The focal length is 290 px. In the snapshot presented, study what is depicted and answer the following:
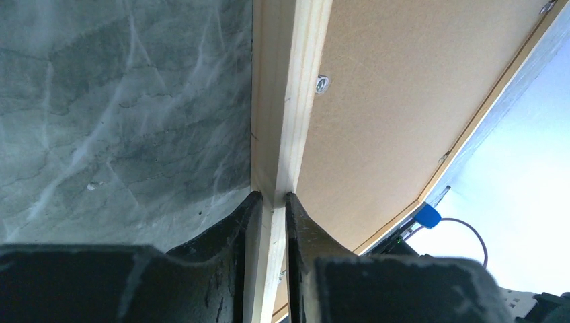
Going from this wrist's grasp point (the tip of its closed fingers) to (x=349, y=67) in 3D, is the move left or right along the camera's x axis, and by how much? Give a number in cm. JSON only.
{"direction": "right", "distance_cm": 3.5}

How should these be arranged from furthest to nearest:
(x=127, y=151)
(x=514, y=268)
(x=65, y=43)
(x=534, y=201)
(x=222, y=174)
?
1. (x=514, y=268)
2. (x=534, y=201)
3. (x=222, y=174)
4. (x=127, y=151)
5. (x=65, y=43)

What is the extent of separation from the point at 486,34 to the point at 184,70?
0.739 feet

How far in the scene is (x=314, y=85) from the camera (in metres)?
0.102

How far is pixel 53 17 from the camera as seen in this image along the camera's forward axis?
0.206ft

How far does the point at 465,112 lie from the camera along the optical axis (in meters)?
0.316

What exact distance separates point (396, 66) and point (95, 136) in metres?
0.143

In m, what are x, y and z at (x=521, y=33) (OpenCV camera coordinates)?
(0.219, -0.120, 0.264)

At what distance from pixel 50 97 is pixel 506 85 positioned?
41.2 cm

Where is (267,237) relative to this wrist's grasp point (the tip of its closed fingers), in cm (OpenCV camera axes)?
(-0.3, 2.5, 1.7)

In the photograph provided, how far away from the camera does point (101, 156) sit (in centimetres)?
9.1

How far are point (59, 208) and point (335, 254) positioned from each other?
88 mm

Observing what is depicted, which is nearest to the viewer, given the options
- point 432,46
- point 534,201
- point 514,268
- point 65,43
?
point 65,43

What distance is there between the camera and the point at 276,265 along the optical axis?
0.195m

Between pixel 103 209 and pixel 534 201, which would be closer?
pixel 103 209

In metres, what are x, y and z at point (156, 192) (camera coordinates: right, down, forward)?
(-0.051, 0.011, 0.115)

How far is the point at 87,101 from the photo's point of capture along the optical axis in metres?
0.078

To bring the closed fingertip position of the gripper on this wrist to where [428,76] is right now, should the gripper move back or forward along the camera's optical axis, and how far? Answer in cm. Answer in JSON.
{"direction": "forward", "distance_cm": 4.1}

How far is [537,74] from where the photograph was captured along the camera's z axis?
559mm

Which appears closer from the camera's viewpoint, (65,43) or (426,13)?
(65,43)

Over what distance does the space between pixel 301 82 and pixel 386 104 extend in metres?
0.100

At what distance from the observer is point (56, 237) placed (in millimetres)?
99

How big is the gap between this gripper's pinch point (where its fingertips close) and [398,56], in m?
0.098

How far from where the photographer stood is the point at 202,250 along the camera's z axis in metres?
0.075

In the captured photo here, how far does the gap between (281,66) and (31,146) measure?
0.073m

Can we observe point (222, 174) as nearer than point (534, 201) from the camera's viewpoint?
Yes

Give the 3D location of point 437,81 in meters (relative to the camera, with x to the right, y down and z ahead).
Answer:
(0.110, -0.059, 0.206)
